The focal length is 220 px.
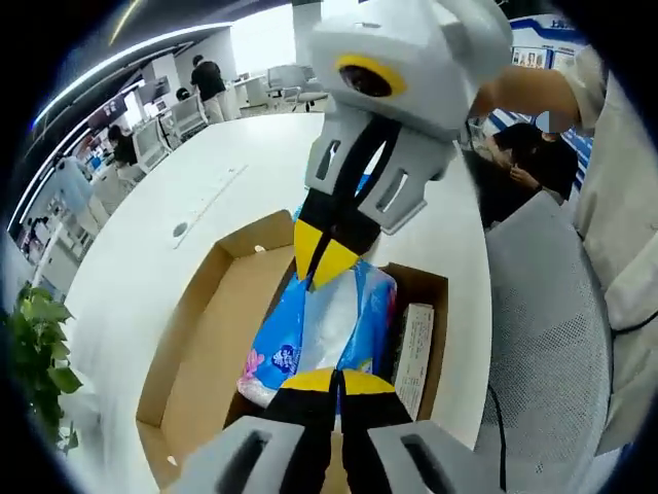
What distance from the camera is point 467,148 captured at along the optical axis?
0.904m

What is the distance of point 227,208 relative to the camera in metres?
0.392

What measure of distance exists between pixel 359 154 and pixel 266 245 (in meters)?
0.170

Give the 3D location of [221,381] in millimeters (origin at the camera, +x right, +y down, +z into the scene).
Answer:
(-106, 100, 155)

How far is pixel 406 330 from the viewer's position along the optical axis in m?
0.192

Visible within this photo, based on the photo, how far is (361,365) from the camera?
12.4 centimetres

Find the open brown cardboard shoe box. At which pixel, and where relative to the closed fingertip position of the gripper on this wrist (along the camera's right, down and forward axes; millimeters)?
(195, 350), offset (-174, 49, 87)

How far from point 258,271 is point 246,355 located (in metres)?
0.103

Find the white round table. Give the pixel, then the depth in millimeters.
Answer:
(185, 206), 412 millimeters

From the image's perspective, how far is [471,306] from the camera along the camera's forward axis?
0.267 m

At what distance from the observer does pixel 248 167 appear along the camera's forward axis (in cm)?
47.8

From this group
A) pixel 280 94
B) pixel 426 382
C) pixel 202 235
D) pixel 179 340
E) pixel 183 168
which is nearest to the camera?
pixel 426 382

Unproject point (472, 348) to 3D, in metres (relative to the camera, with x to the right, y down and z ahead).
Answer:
(0.176, 0.105, 0.234)

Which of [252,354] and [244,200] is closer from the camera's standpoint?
[252,354]

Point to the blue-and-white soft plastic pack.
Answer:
[324,324]

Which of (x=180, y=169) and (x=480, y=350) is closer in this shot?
(x=480, y=350)

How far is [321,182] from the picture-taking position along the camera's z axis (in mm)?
123

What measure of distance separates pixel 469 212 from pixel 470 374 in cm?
30.7

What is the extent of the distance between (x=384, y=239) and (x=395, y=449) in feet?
1.017

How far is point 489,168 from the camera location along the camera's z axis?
0.844 meters
